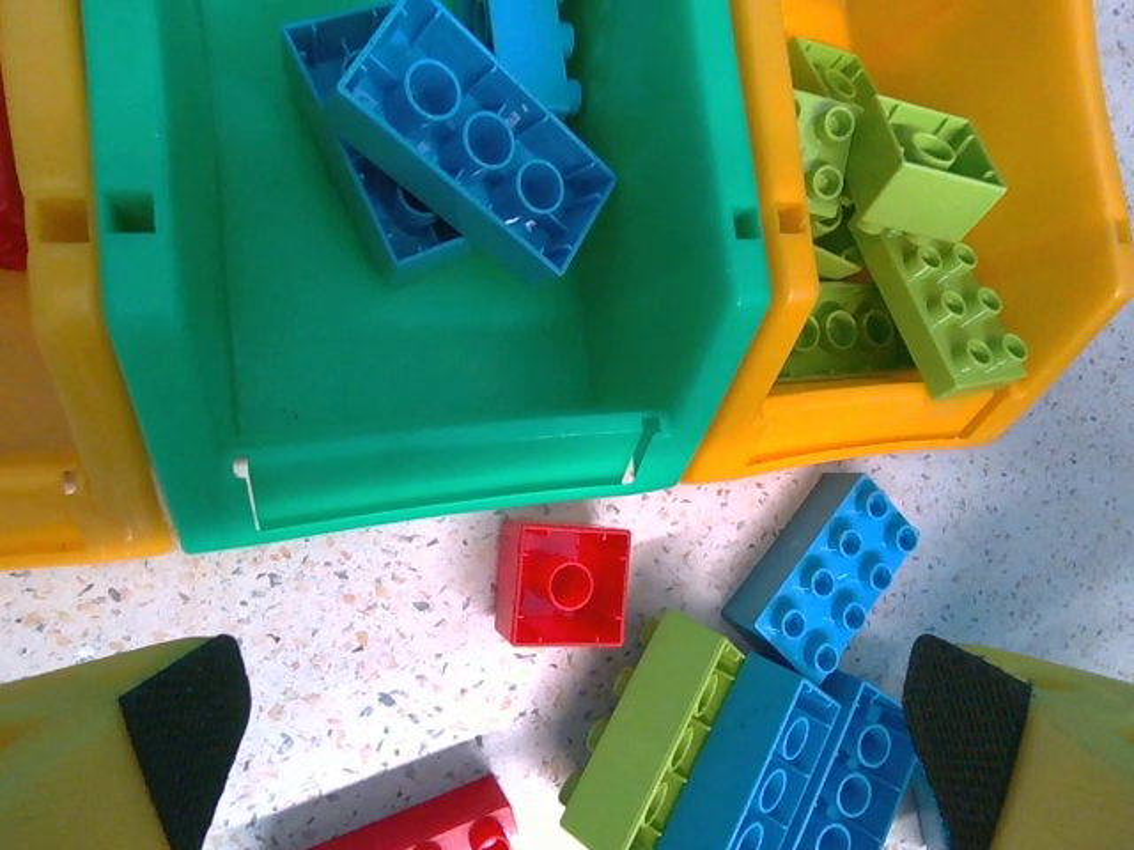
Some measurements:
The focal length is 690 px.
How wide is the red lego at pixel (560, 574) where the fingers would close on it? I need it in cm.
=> It measures about 3.5 centimeters.
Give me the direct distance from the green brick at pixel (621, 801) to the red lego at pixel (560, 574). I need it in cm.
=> Somewhere around 5.9 centimeters.
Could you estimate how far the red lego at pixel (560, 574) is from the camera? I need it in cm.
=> Around 18.8 centimeters.
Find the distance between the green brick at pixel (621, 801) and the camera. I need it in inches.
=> Looks like 6.9 inches.
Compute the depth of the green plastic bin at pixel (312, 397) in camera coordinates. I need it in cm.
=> The camera is 18.3 centimeters from the green plastic bin at pixel (312, 397).
